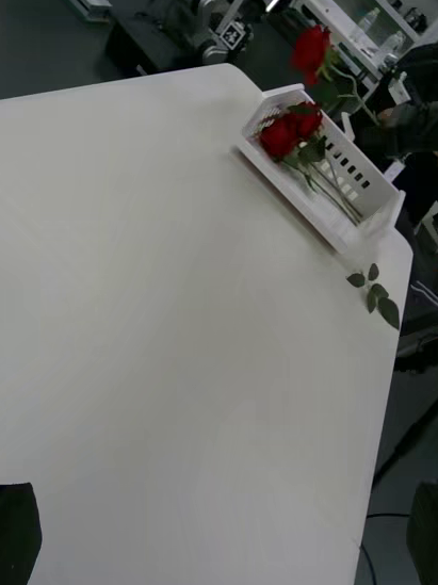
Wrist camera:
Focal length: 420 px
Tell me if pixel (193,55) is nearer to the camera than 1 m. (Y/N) N
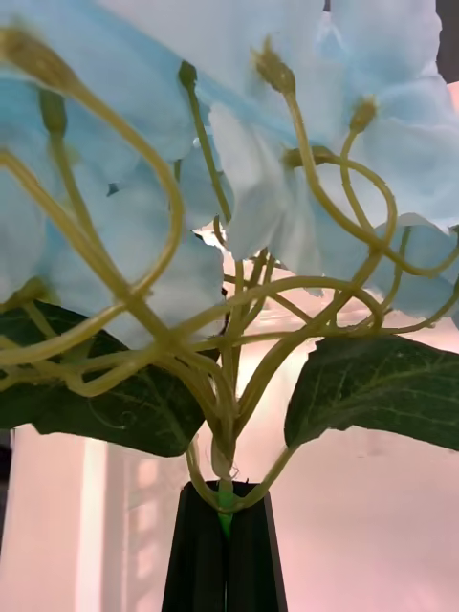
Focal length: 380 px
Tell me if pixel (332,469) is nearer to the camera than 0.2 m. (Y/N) N
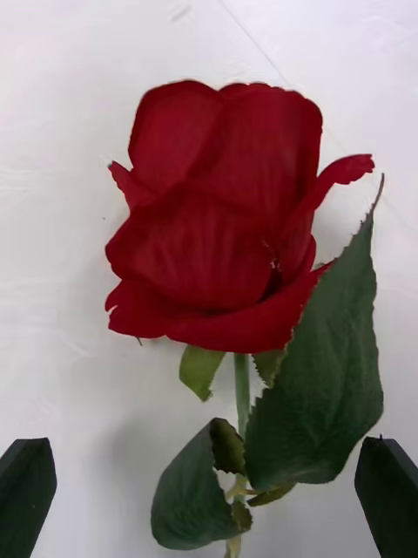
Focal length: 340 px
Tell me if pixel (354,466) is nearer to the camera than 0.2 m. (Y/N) Y
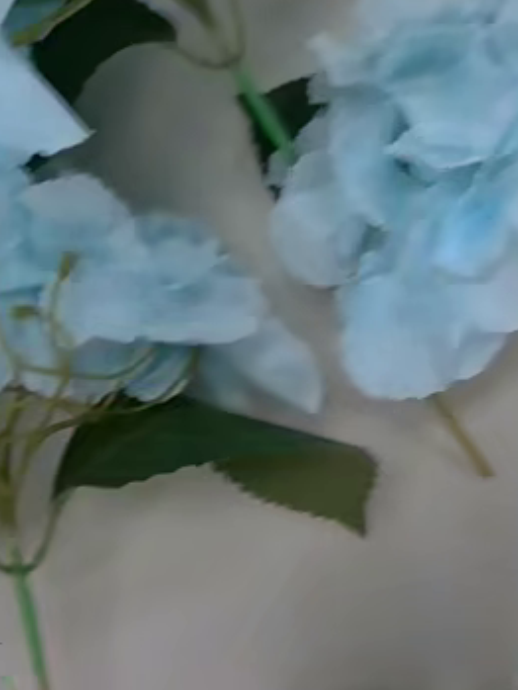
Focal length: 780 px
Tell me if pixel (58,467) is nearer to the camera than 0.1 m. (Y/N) N
